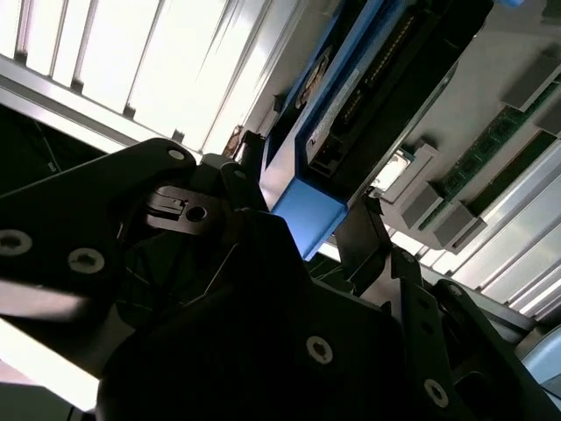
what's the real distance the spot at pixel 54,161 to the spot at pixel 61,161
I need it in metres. 0.024
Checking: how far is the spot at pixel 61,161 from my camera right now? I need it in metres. 1.148
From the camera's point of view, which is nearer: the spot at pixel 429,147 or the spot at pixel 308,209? spot at pixel 308,209
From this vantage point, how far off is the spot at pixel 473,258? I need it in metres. 0.321
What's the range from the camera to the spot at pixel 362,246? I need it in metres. 0.129
